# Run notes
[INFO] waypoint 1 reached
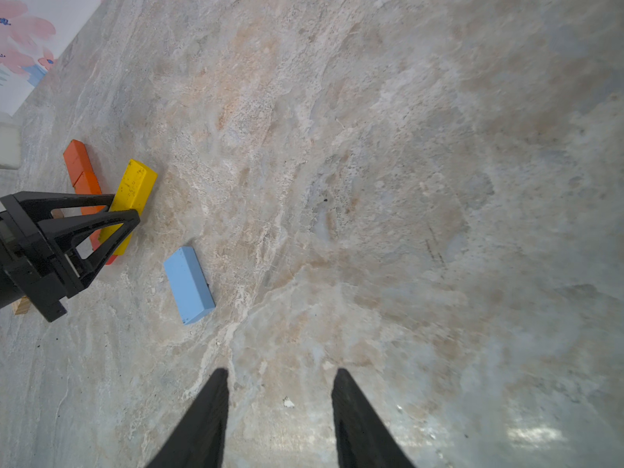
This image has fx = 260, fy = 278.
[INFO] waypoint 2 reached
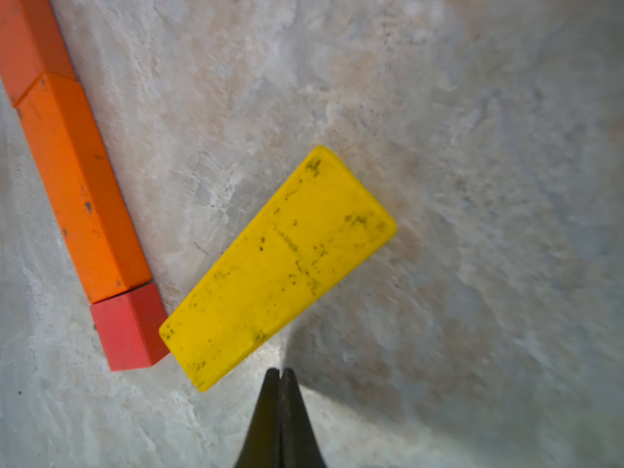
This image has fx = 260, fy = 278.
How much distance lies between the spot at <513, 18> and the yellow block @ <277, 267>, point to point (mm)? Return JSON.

{"estimate_mm": 83}

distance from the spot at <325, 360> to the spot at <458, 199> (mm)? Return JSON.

{"estimate_mm": 66}

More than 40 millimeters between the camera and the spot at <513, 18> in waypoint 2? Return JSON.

{"estimate": true}

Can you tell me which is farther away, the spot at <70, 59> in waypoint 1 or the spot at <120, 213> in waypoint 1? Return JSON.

{"estimate": "spot at <70, 59> in waypoint 1"}

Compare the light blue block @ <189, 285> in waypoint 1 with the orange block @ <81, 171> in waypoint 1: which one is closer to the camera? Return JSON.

{"estimate": "light blue block"}

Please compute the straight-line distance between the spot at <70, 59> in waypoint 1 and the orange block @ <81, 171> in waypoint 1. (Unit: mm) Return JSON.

{"estimate_mm": 218}

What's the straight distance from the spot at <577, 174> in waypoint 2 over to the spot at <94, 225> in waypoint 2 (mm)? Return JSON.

{"estimate_mm": 157}

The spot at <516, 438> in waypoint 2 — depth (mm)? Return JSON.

{"estimate_mm": 84}

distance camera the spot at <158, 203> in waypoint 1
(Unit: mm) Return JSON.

{"estimate_mm": 270}

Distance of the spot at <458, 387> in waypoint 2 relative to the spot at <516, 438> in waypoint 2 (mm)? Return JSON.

{"estimate_mm": 19}

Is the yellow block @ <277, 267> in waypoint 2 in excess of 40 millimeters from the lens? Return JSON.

{"estimate": true}

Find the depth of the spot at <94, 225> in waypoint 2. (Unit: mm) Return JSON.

{"estimate_mm": 99}

